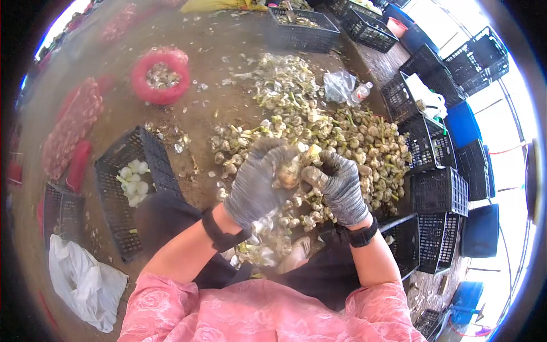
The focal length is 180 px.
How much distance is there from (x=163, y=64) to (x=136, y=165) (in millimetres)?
550

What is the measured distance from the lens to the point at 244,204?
23.9cm

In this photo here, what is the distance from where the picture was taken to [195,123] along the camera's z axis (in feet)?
2.36

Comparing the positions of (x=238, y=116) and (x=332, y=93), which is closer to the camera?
(x=238, y=116)

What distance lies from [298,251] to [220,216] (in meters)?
0.49

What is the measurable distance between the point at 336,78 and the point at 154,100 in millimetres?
1002

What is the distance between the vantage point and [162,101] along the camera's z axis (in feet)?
2.25

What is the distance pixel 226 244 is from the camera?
0.27 m

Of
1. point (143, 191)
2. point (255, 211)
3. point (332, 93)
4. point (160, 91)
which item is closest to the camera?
point (255, 211)

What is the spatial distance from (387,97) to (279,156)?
1.01 metres

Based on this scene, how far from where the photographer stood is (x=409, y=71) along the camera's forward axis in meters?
0.78

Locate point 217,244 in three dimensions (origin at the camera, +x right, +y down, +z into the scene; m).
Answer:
(-0.084, 0.100, 0.250)

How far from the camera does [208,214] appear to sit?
0.26 meters

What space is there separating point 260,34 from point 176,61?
0.57 m

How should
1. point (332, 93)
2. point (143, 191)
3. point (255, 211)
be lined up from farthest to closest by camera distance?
1. point (332, 93)
2. point (143, 191)
3. point (255, 211)

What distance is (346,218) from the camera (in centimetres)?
24.2

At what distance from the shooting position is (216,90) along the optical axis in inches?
30.06

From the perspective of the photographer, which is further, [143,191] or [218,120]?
[218,120]

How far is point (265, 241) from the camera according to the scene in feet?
2.21

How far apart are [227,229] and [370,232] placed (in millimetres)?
222

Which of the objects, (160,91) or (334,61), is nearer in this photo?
(160,91)

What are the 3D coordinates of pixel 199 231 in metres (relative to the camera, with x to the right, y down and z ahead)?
(-0.109, 0.077, 0.240)

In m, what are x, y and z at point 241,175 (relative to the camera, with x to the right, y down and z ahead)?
(-0.042, -0.007, 0.242)
